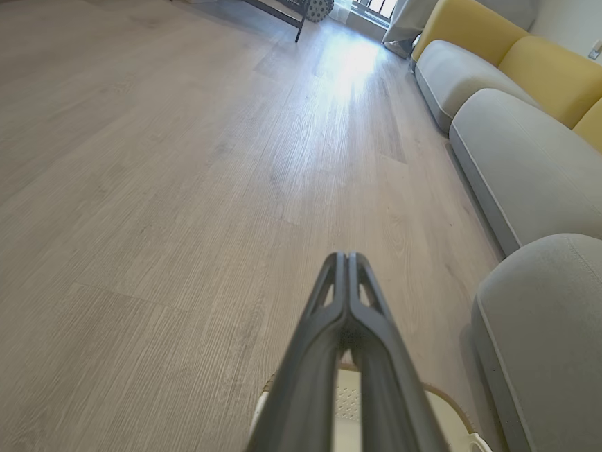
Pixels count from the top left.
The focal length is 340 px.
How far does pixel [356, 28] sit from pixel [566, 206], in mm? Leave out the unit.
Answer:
2876
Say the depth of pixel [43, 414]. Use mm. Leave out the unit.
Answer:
446
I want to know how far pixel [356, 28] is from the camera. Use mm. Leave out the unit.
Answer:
3050
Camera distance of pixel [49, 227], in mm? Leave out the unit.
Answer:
639
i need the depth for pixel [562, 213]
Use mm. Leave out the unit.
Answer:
801
